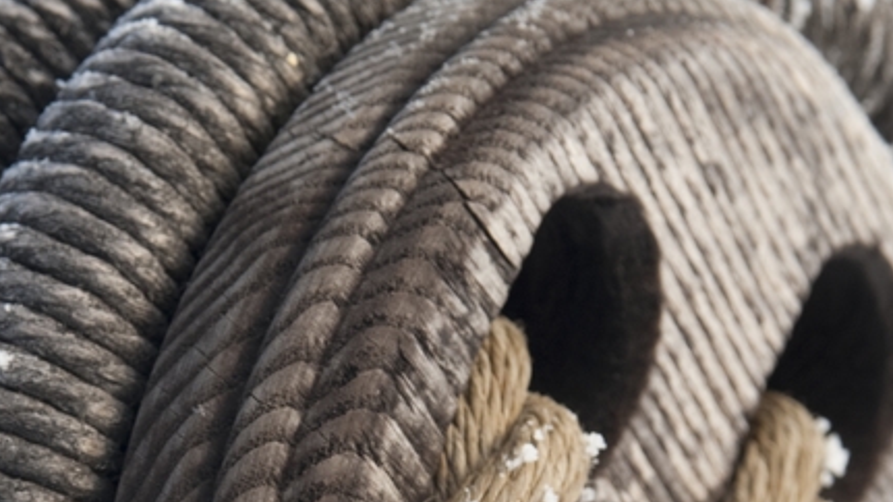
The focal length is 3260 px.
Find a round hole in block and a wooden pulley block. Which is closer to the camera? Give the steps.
Round hole in block: pixel (591, 305), depth ≈ 44.1 cm
Wooden pulley block: pixel (253, 449), depth ≈ 39.2 cm
Depths: 39.2 < 44.1
Closer: wooden pulley block
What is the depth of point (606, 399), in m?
0.435
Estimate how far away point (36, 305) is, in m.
0.404
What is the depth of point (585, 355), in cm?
44.0
